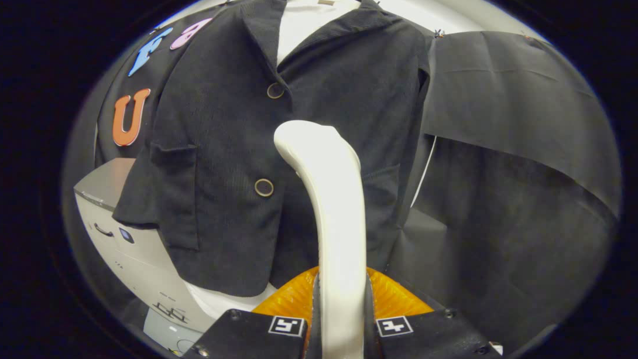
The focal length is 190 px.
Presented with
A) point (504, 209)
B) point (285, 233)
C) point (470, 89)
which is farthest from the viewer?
point (470, 89)

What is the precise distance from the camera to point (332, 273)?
4.08 inches

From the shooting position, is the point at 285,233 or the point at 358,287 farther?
the point at 285,233

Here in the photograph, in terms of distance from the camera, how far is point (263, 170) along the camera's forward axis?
215mm

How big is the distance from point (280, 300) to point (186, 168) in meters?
0.21

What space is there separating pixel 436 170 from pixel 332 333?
84.1 centimetres

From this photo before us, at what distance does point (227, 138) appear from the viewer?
20.0cm

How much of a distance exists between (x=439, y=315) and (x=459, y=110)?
76.7 cm

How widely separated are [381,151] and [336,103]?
9.3 cm

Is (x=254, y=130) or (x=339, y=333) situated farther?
(x=254, y=130)

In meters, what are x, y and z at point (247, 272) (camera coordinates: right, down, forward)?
(-0.114, 0.154, 0.236)

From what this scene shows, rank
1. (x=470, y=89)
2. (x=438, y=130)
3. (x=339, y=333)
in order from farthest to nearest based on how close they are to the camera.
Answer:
(x=438, y=130) > (x=470, y=89) > (x=339, y=333)

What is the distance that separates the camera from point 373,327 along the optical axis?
56 mm

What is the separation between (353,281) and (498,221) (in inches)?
25.16

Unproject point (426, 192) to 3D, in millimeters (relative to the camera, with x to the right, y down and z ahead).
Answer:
(498, 66, 777)

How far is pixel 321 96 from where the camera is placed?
0.678 ft

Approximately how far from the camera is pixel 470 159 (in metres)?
0.54

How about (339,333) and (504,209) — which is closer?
(339,333)

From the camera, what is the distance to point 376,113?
22.4cm

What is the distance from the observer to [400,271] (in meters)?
0.83

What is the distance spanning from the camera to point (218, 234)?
0.22 meters

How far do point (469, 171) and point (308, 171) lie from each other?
0.70m

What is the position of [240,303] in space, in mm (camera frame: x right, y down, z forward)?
(-164, 263, 262)
